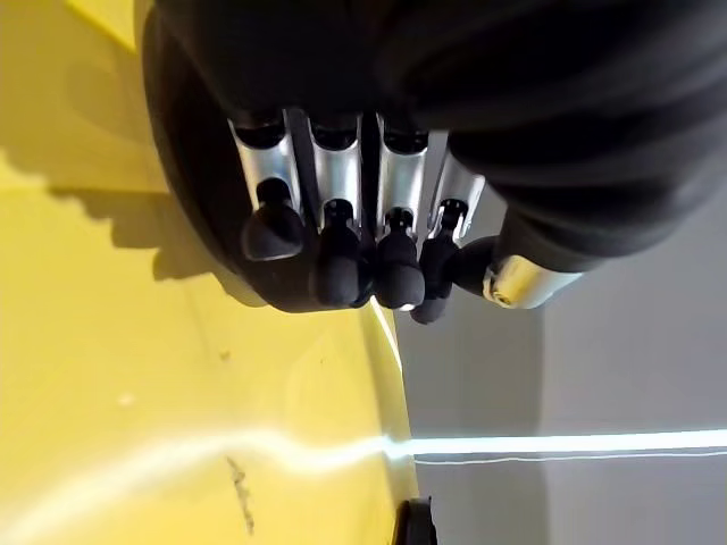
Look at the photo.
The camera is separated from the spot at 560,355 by 736 mm.
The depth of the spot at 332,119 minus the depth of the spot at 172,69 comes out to -30 mm.
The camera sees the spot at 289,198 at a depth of 113 mm.
